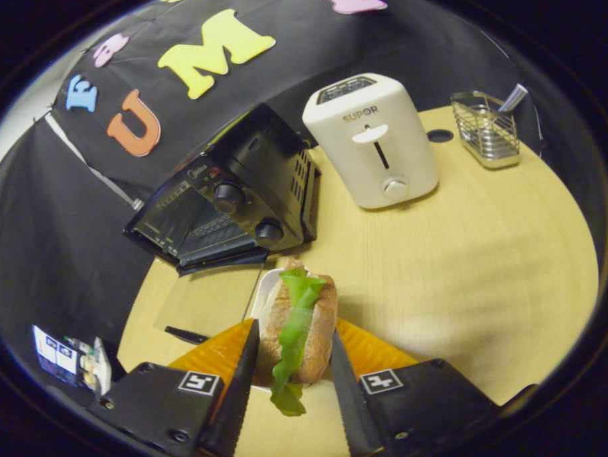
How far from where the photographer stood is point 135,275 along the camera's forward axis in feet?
2.499

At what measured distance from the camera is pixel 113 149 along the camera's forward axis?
683 millimetres

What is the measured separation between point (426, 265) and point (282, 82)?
22.67 inches

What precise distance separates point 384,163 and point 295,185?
0.444 feet

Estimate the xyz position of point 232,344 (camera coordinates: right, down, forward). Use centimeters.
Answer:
(-3.8, 7.3, 9.8)

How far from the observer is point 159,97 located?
1.641ft

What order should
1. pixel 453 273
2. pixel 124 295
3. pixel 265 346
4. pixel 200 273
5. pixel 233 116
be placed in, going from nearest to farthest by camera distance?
pixel 265 346 → pixel 453 273 → pixel 200 273 → pixel 233 116 → pixel 124 295

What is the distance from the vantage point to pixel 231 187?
0.212 metres

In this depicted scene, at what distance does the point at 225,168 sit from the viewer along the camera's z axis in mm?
197

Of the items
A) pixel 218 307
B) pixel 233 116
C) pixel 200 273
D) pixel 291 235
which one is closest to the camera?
pixel 291 235

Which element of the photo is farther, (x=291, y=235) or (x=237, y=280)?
(x=237, y=280)

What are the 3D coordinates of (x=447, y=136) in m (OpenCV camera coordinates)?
(0.246, -0.176, 0.270)

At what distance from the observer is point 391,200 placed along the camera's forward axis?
24.6 centimetres

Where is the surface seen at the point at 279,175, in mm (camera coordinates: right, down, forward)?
(-31, -79, 277)

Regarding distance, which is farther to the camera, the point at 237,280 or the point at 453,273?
the point at 237,280

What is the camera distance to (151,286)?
2.095ft

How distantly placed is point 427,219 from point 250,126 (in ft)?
0.862

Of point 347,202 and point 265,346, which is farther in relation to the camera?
point 347,202

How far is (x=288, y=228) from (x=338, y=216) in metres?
0.090

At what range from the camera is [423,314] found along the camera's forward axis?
0.160 m

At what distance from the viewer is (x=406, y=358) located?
0.080 meters

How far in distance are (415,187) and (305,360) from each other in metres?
0.226

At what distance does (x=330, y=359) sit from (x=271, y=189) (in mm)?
207
